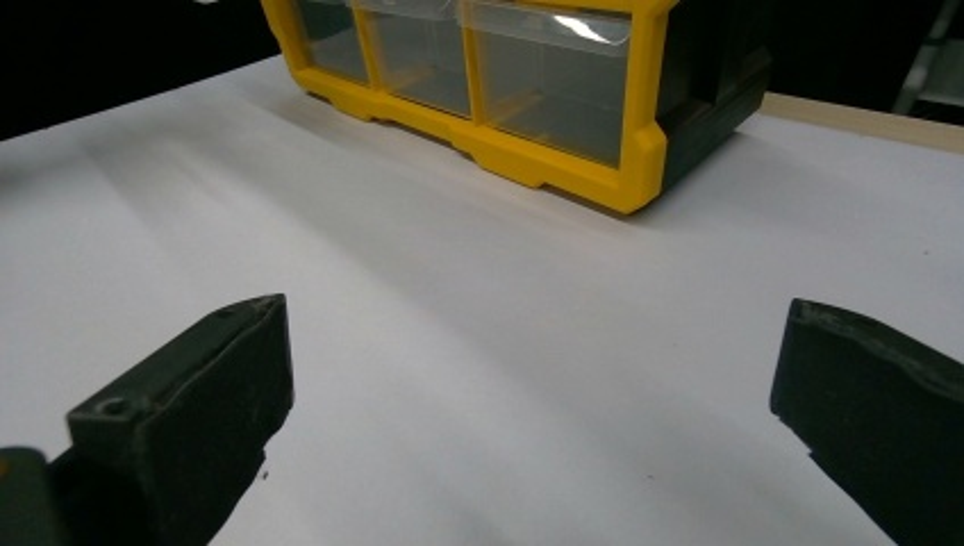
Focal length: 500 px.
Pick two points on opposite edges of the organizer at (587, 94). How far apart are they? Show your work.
Actual size ≈ 33.9 cm
Edge pixels: (335, 106), (758, 106)
Apparent size = 758 - 335 = 423 px
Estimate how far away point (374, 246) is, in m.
0.29
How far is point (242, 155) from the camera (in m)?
0.40
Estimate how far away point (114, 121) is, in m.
0.50
